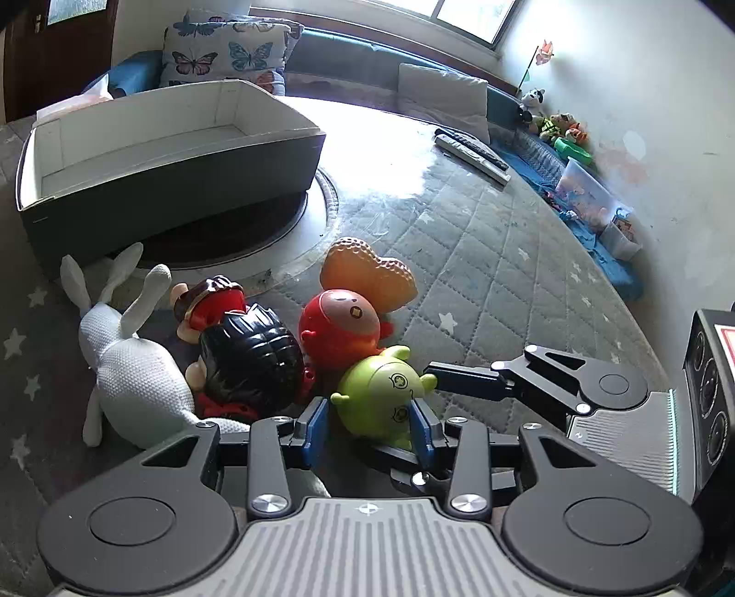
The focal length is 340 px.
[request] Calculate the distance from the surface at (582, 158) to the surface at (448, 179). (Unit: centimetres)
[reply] Close to 176.6 centimetres.
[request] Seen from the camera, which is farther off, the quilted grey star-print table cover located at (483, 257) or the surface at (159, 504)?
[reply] The quilted grey star-print table cover located at (483, 257) is further away.
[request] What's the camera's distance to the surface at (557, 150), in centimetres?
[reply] Around 167.5 centimetres.
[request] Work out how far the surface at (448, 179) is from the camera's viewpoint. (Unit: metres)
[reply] Looks like 0.477 metres.
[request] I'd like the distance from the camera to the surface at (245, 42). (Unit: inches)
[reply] Somewhere near 41.1 inches.
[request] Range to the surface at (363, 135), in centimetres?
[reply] Approximately 48.4 centimetres.
